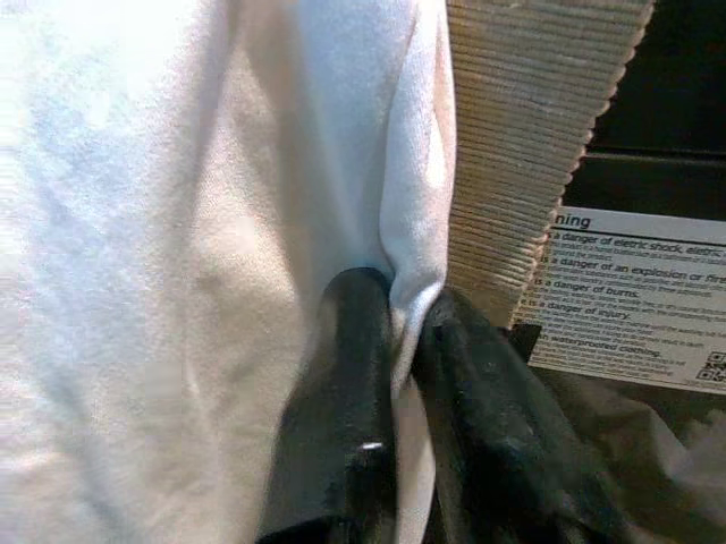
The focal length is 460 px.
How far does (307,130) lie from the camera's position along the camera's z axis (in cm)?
8.4

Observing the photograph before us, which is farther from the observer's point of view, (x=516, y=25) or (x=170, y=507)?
(x=170, y=507)

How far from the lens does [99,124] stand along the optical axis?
0.08m

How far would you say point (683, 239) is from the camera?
90 millimetres

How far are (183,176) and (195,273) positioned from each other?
0.02 metres

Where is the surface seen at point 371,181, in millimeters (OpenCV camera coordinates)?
(2, -15, 83)

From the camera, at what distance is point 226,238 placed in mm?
92

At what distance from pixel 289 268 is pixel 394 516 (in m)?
0.05

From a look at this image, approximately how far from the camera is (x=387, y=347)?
72 mm

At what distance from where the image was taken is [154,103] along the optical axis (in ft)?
0.26

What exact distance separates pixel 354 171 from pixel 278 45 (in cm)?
2.4

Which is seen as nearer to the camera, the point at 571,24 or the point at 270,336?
the point at 571,24

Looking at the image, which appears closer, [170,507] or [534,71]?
[534,71]

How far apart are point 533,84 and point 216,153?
0.190 ft

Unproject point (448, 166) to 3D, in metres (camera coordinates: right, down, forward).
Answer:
(0.016, -0.018, 0.082)

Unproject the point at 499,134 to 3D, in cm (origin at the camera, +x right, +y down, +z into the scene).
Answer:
(2.4, -2.3, 8.0)

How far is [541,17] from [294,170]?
4.9cm

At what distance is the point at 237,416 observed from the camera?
10.6cm

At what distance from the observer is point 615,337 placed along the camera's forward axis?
108 mm

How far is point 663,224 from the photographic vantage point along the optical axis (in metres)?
0.09

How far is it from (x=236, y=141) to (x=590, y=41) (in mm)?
62
